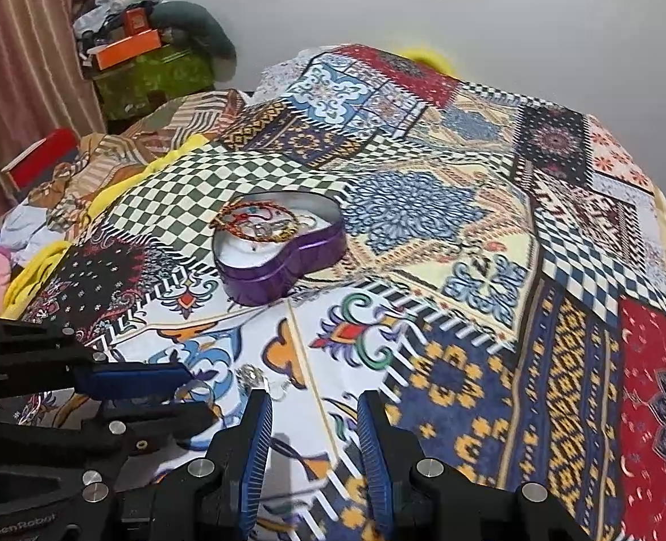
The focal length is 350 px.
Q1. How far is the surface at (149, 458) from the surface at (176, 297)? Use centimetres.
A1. 14.3 cm

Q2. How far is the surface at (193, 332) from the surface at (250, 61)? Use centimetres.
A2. 163.0 cm

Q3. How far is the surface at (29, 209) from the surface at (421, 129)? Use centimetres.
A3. 87.8 cm

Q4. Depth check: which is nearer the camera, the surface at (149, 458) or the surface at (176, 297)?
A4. the surface at (149, 458)

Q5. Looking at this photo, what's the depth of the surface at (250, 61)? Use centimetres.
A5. 143.7 cm

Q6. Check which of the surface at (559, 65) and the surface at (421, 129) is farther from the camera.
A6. the surface at (559, 65)

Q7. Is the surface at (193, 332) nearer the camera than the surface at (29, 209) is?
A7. yes

